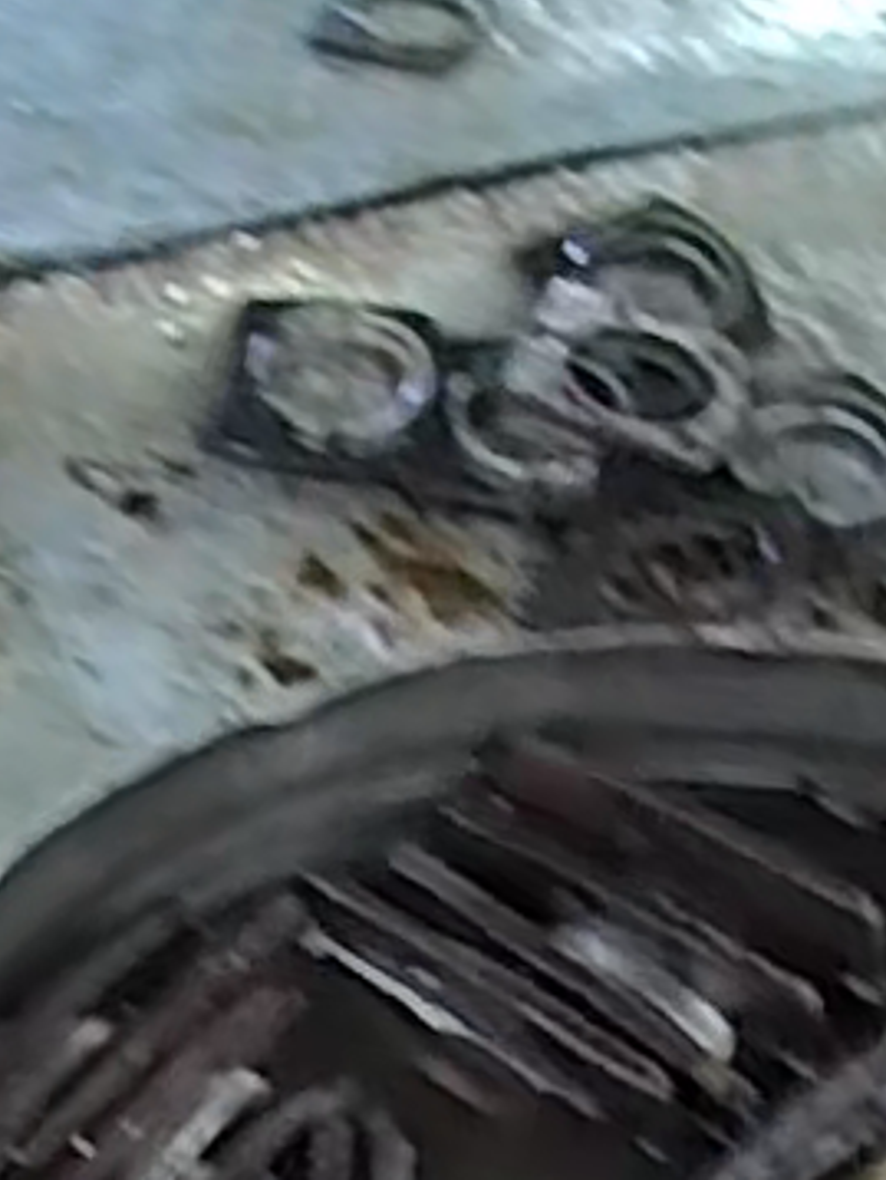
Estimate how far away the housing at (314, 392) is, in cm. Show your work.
Edges: (220, 398), (442, 398)
Actual size ≈ 14.9 cm
Apparent size = 442 - 220 = 222 px
Focal length ≈ 2090 px
Depth = focal length × actual size / apparent size = 2090 × 14.9 / 222 = 140.3 cm
